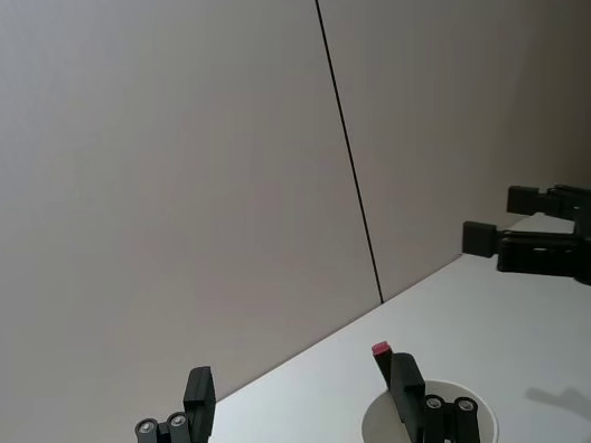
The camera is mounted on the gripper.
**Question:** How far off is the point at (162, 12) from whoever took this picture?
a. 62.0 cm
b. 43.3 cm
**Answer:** b. 43.3 cm

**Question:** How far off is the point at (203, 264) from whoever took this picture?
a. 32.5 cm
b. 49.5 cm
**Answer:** b. 49.5 cm

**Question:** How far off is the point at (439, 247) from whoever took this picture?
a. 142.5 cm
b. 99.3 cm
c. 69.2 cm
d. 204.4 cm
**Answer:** c. 69.2 cm

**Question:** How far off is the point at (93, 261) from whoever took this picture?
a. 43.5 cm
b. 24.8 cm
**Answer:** a. 43.5 cm

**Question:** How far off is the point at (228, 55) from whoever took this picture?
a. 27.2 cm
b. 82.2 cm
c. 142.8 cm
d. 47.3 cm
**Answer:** d. 47.3 cm

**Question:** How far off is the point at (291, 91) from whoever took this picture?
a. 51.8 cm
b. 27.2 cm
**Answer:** a. 51.8 cm

